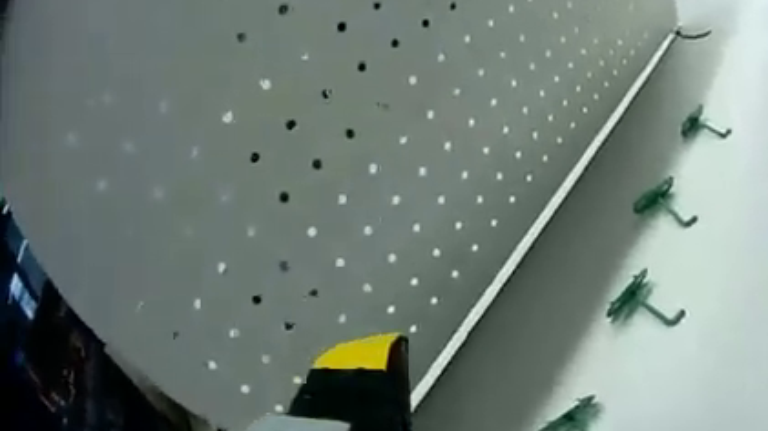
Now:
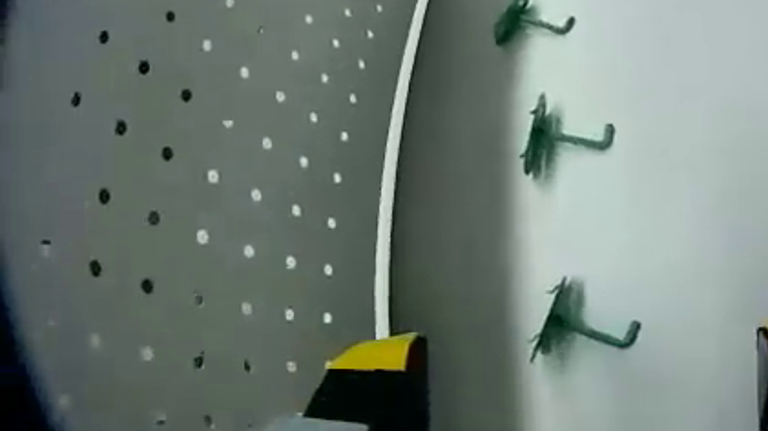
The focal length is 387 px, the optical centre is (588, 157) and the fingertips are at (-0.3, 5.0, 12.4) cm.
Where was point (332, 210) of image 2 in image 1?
[439, 293]
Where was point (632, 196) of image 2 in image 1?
[672, 367]
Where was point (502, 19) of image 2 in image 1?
[645, 195]
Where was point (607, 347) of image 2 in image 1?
out of view
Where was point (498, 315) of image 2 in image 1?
[529, 405]
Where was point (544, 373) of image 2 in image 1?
out of view
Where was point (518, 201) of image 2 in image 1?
[591, 336]
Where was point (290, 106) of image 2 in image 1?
[429, 183]
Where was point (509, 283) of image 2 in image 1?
[553, 383]
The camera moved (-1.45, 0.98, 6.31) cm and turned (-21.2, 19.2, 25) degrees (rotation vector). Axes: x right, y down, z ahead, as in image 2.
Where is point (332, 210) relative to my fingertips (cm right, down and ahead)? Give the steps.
Same point in image 1: (439, 293)
Lens distortion: too large to triangulate
Depth ≈ 17.6 cm
Right of the camera ≈ -14.0 cm
Down from the camera ≈ 2.9 cm
From the fingertips = (right, down, depth) - fingertips = (-14.0, 2.9, 17.6) - (-0.3, 5.0, 12.4) = (-13.7, -2.1, 5.2) cm
Is that point where the fingertips would close? no
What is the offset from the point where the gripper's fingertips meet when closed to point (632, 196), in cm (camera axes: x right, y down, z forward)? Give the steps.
Same point in image 1: (672, 367)
Lens distortion: too large to triangulate
Depth ≈ 19.6 cm
Right of the camera = (x - centre x) * depth / focal length = (632 - 588) * 19.6 / 387 = 2.2 cm
Down from the camera = (y - centre y) * depth / focal length = (196 - 157) * 19.6 / 387 = 2.0 cm
From the fingertips = (right, down, depth) - fingertips = (2.2, 2.0, 19.6) - (-0.3, 5.0, 12.4) = (2.5, -3.0, 7.2) cm
Is that point where the fingertips would close? no
